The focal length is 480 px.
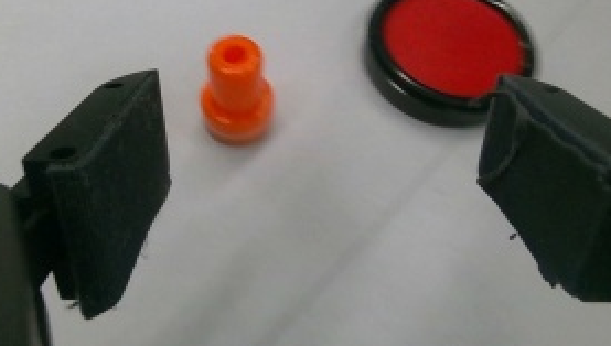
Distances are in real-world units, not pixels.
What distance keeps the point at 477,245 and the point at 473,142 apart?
41 millimetres

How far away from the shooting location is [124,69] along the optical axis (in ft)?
0.605

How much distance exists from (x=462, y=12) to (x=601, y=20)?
7.3cm

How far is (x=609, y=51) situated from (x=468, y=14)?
69mm

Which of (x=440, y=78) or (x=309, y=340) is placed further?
(x=440, y=78)

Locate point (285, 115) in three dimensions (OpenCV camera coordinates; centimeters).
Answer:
(-0.8, -2.2, 18.1)

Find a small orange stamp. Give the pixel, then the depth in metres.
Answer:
[237, 91], 0.153 metres

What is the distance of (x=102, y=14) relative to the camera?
7.71 inches

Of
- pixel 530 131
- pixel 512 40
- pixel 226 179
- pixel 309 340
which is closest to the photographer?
pixel 530 131

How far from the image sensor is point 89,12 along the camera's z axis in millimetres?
196

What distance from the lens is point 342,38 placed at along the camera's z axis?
201 millimetres

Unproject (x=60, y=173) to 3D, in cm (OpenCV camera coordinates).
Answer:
(-3.8, 0.0, 7.3)

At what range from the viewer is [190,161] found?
6.66 inches

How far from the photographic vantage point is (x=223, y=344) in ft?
0.470

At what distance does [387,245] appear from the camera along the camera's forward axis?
162 mm

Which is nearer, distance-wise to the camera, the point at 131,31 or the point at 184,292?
the point at 184,292

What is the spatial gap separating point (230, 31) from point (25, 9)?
87mm

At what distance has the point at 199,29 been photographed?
19.6 cm
